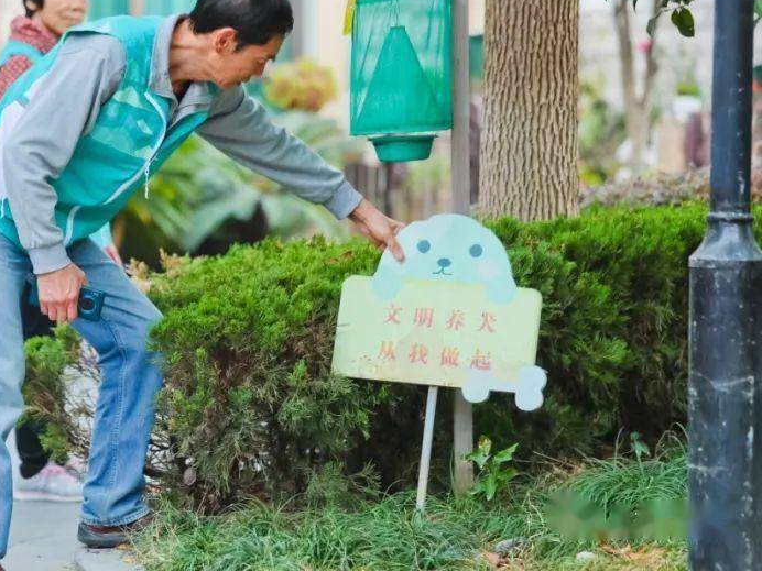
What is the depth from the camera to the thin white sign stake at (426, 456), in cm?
956.3
